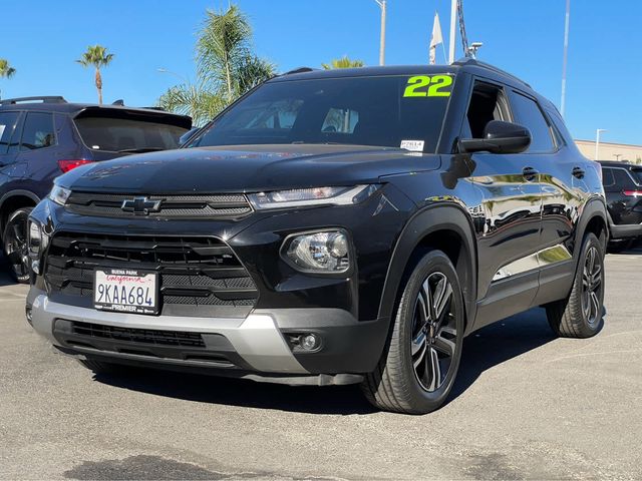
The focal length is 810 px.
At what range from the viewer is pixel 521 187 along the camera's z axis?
5020mm

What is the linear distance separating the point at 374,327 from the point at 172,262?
0.93m

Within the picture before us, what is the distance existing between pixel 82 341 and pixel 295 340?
3.52 ft

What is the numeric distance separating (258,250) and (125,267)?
2.13ft

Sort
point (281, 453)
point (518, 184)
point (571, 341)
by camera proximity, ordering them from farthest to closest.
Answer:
point (571, 341) > point (518, 184) > point (281, 453)

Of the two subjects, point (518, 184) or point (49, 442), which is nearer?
point (49, 442)

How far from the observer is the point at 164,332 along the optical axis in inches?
140

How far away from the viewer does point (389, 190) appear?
3713 millimetres

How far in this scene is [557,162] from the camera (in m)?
5.85

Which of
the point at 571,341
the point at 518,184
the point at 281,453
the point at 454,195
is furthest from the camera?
the point at 571,341

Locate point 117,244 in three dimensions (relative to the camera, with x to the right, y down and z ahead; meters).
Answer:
(-0.91, 0.02, 3.65)

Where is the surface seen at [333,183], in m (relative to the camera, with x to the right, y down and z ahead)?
(0.05, -0.25, 3.55)

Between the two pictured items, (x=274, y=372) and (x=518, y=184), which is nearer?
(x=274, y=372)

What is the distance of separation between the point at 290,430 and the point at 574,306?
3163 mm

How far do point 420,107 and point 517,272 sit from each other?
118cm

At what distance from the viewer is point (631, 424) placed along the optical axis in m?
4.04

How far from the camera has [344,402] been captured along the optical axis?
14.1ft

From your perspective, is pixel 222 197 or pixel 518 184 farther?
pixel 518 184

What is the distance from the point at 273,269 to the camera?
3.43m

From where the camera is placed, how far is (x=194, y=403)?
4.18m

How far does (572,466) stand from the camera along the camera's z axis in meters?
3.40

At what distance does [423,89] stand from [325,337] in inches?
78.4

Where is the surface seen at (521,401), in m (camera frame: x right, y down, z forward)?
(1.08, 0.87, 4.41)
